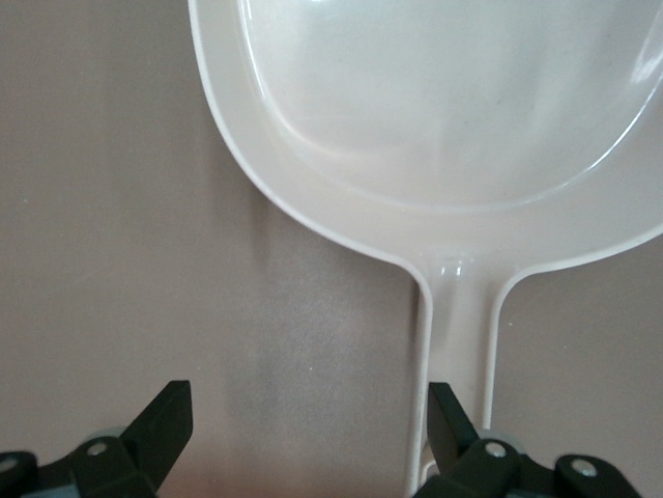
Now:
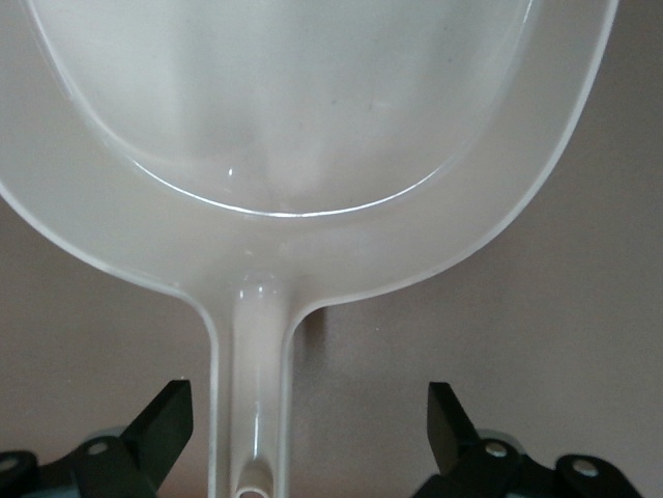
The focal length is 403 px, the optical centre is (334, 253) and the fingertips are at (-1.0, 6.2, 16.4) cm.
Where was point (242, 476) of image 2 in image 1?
[422, 455]
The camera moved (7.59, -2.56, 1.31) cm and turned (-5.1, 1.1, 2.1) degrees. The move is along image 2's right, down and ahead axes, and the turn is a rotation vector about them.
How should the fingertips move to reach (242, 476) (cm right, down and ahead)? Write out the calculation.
Match in image 1: (422, 455)
Lens distortion: small
Without the rotation = (422, 455) rotated by (5.1, -1.1, -2.1) degrees = (417, 408)
Shift in x = 417 − 242 = 175 px
Pixels from centre = 417 − 334 = 83 px
Depth = (focal length × move right − pixels from centre × move ahead) / shift = (403 × 7.59 − 83 × 1.31) / 175 = (3058.77 − 108.73) / 175 = 2950.04 / 175 = 16.9 cm
Right of the camera ≈ -3.9 cm
Down from the camera ≈ 9.5 cm
Offset = (right, down, depth) − fingertips = (-3.9, 9.5, 16.9) − (-1.0, 6.2, 16.4) = (-2.9, 3.3, 0.5) cm
Between the fingers? no
